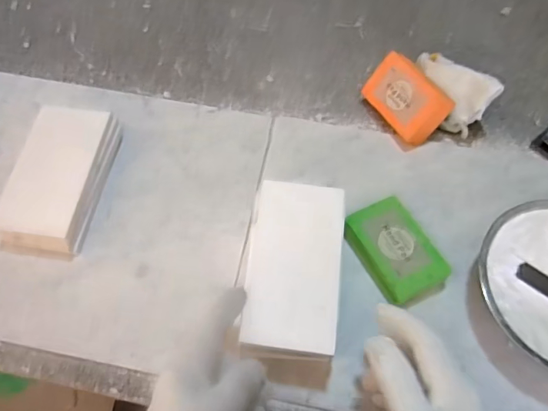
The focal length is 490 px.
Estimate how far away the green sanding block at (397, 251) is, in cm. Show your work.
Opposite edges: (366, 206), (427, 295)
Real size ≈ 10.4 cm
Size in the image = √((427 - 366)² + (295 - 206)²) = 108 px
Depth = focal length · real size / size in the image = 490 · 10.4 / 108 = 47.2 cm
